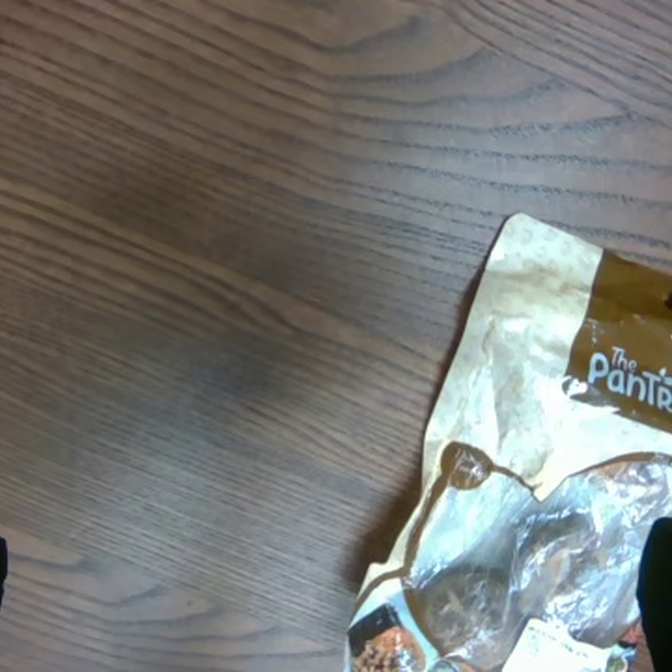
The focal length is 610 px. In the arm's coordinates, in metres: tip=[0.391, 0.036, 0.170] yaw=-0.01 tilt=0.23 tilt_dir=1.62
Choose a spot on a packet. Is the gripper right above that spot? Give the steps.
Packet: at (631, 383)
Where the gripper would land: (316, 326)
Offset right in the image ≈ 0.129 m
Offset up in the image ≈ -0.019 m
Image right, in the arm's axes = (cos(yaw), sin(yaw)) = (cos(-0.01), sin(-0.01)) = (1.000, -0.010)
Image up, in the arm's axes = (-sin(yaw), cos(yaw)) = (0.010, 1.000)
Move = offset right × image right + offset up × image up = 0.129 × (1.000, -0.010) + (-0.019) × (0.010, 1.000) = (0.129, -0.020) m
Target = tip + move = (0.391, 0.036) + (0.129, -0.020) = (0.520, 0.016) m
Length of the move = √(0.129² + (-0.020)²) = 0.131 m
Lined up (within 0.02 m)? 0.131 ≥ 0.02, so no
